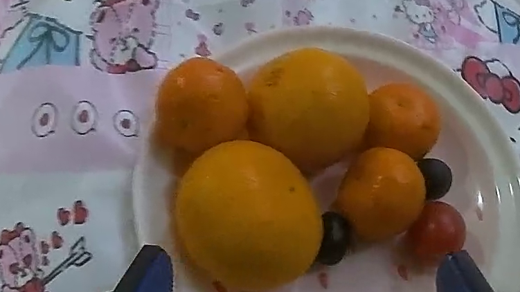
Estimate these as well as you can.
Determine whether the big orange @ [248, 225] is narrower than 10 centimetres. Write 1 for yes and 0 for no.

1

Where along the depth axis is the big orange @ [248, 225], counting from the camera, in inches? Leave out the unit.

6.0

